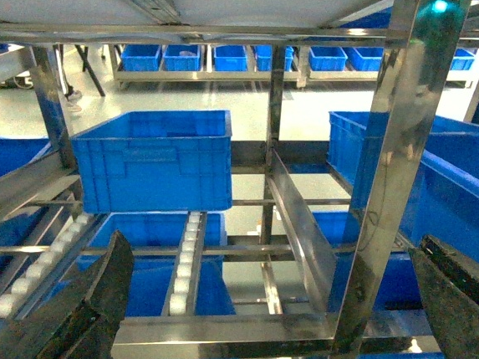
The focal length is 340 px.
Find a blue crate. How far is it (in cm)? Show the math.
Pixel: (148, 160)
Edge pixels: (78, 163), (230, 159)
Span in pixels = √((230 − 78)² + (163 − 159)²) = 152 px
True span ≈ 30.1 cm
Distance from the camera = focal length × true span ÷ span in pixels = 340 × 30.1 ÷ 152 = 67.3 cm
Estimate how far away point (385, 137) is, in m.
0.278
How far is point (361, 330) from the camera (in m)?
0.407
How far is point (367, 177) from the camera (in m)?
0.306
